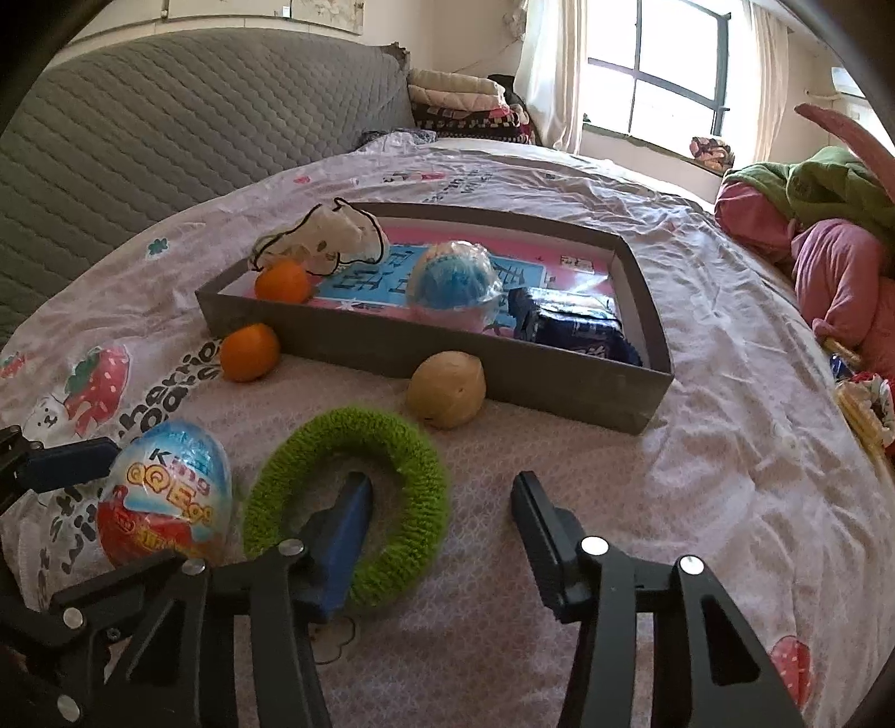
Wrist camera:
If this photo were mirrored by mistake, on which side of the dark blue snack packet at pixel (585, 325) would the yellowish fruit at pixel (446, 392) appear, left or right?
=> right
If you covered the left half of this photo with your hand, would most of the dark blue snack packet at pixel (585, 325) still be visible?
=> yes
